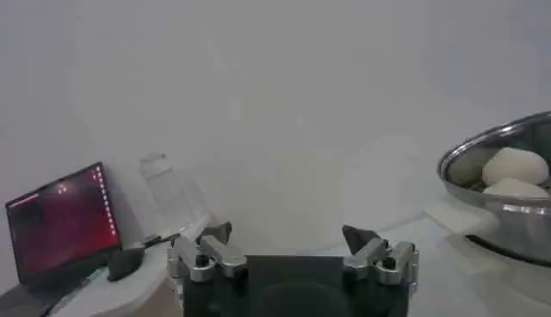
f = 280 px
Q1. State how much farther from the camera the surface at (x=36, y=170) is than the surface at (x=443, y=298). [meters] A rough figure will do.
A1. about 0.38 meters

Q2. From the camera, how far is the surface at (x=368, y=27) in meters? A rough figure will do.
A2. about 0.64 meters

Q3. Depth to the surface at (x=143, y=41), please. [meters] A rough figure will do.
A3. about 0.73 meters

